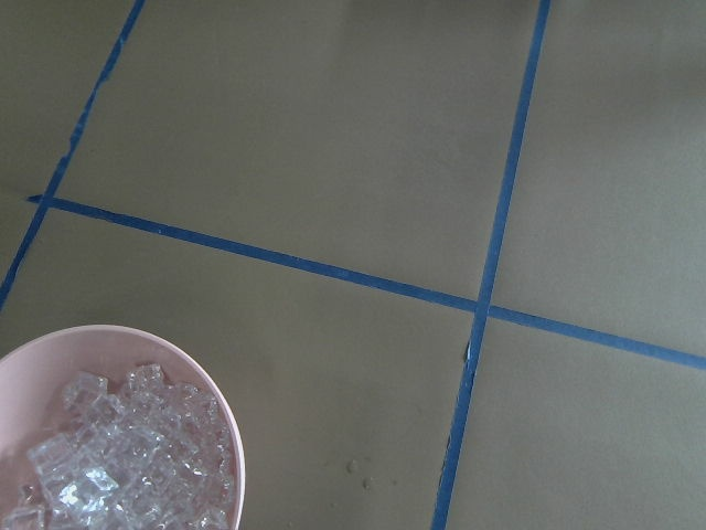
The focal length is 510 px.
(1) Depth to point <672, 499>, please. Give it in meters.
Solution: Looks like 0.383 meters.
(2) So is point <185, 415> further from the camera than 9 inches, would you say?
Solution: Yes.
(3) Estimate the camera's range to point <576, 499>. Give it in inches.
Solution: I'd say 15.2 inches.
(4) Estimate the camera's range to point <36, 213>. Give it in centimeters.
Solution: Around 46.5 centimeters.
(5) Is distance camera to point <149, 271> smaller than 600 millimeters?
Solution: Yes.
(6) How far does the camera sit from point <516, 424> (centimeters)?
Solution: 40.2 centimeters, roughly.
